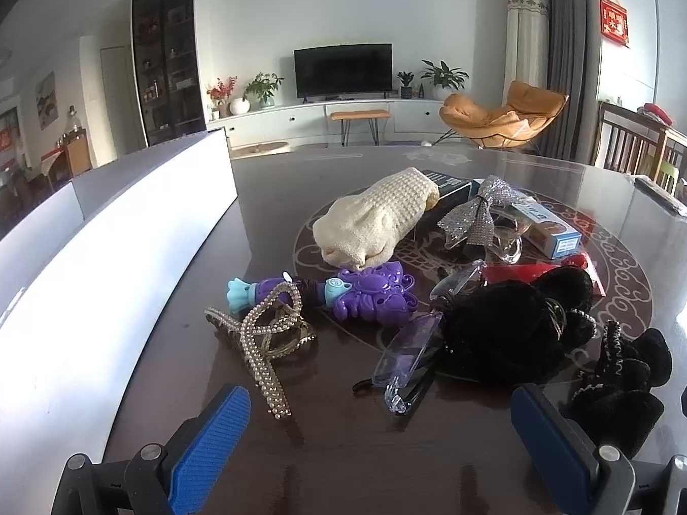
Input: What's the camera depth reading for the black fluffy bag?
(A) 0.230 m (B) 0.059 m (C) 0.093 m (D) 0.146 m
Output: (D)
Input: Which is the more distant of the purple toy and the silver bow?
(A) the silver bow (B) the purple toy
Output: (A)
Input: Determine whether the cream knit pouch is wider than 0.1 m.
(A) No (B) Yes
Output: (A)
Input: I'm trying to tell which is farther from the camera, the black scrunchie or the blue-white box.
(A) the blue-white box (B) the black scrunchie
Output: (A)
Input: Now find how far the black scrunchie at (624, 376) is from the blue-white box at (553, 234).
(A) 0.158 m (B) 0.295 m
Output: (A)
